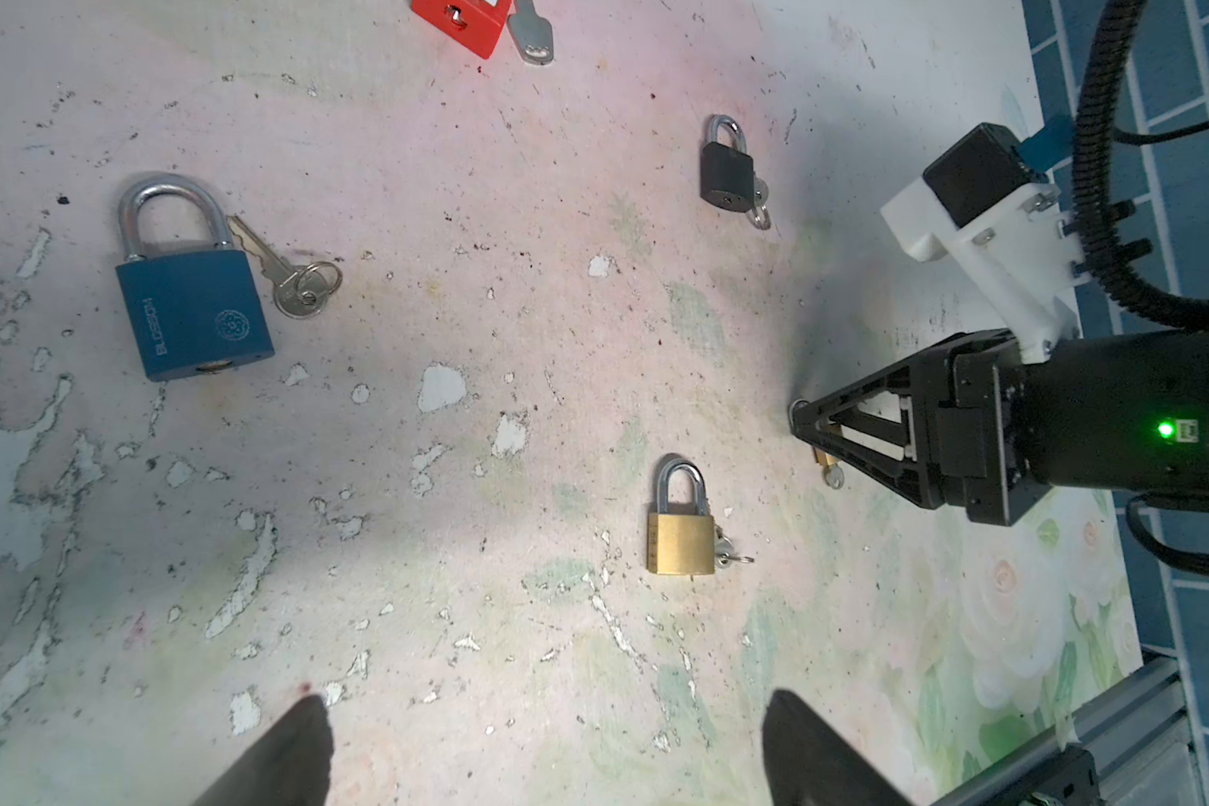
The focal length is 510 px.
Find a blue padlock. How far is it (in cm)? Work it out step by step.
Position in the image: (194, 308)
Opposite edges: (156, 175), (212, 372)
Apparent span = √((212 − 156)² + (372 − 175)²) = 205 px
True span ≈ 7.1 cm
Depth = focal length × true span ÷ apparent span = 510 × 7.1 ÷ 205 = 17.7 cm
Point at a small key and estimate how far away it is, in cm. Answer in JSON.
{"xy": [300, 286], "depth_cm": 19.5}
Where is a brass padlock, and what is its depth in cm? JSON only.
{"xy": [679, 536], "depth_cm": 24.5}
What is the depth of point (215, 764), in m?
0.167
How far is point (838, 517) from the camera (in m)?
0.308
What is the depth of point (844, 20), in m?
0.373
